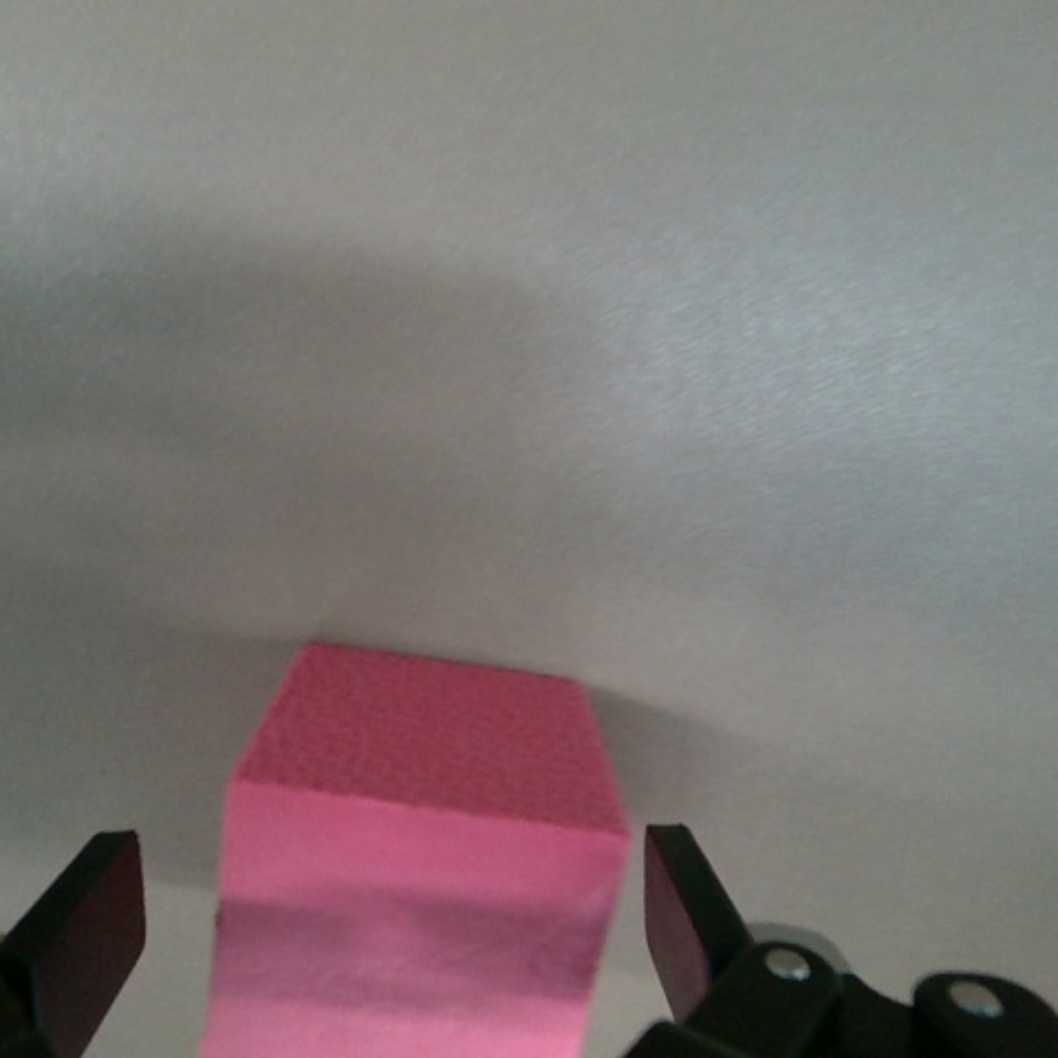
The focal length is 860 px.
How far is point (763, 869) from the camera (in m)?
0.190
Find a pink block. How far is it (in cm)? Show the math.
Pixel: (424, 847)
Opposite edges: (223, 847), (616, 886)
Apparent size = sqrt((616 - 223)^2 + (886 - 847)^2) = 395 px
Physical size ≈ 5.8 cm
Depth = focal length * physical size / apparent size = 860 * 5.8 / 395 = 12.6 cm
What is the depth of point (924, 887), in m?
0.191
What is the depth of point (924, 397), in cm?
16.8
